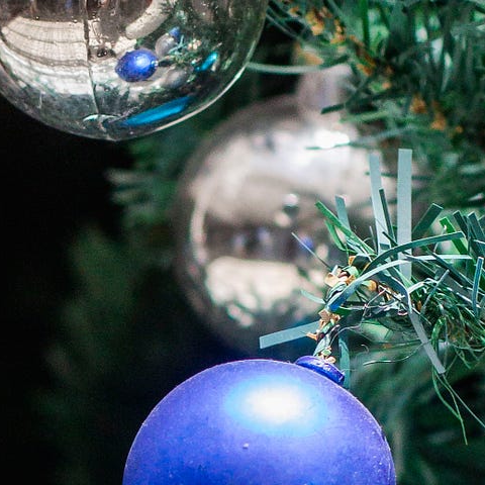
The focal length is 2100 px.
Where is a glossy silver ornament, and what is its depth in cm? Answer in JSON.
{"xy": [266, 214], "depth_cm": 50.9}
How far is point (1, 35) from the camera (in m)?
0.358
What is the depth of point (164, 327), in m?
0.643
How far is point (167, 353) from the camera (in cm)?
63.0
